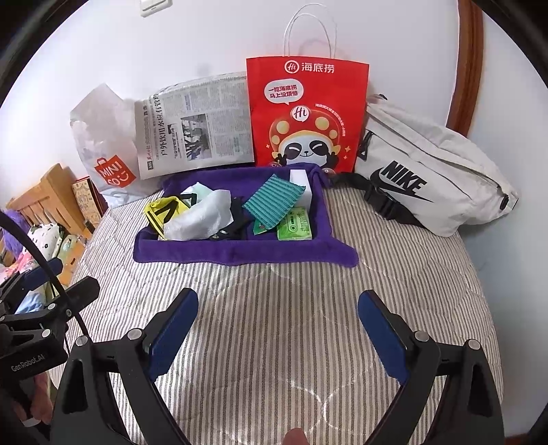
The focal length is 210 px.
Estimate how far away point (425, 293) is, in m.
0.276
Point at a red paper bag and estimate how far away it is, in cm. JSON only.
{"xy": [307, 104], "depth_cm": 35.0}
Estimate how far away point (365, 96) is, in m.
0.316
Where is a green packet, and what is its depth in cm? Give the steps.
Pixel: (294, 227)
Edges: (278, 224), (309, 223)
Apparent size = √((309 − 278)² + (224 − 223)²) = 31 px
Physical size ≈ 4.9 cm
Depth = focal length × physical size ÷ apparent size = 210 × 4.9 ÷ 31 = 33.2 cm
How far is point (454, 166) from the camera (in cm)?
27.1
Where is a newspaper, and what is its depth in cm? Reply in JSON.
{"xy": [195, 124], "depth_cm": 38.2}
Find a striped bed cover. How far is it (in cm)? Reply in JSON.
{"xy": [276, 353], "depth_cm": 23.9}
